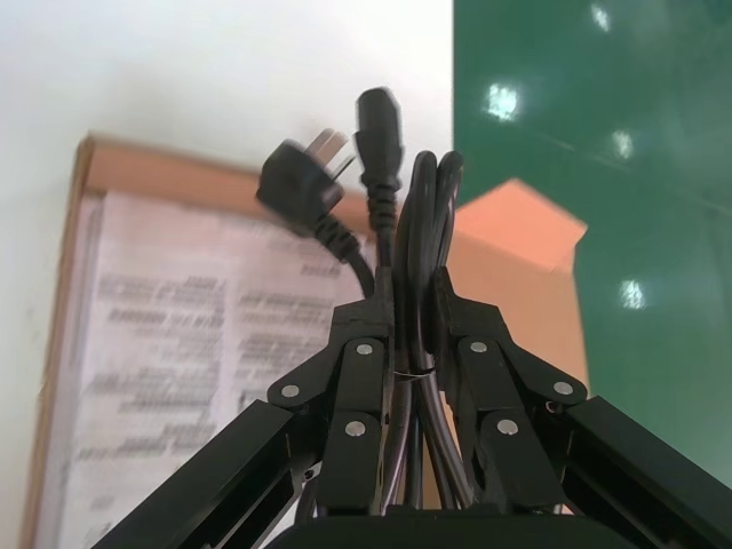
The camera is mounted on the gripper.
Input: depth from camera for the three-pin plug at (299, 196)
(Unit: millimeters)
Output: 249 mm
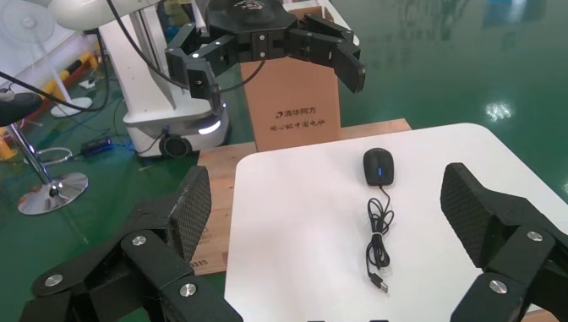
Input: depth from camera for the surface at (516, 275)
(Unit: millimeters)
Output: 80 mm
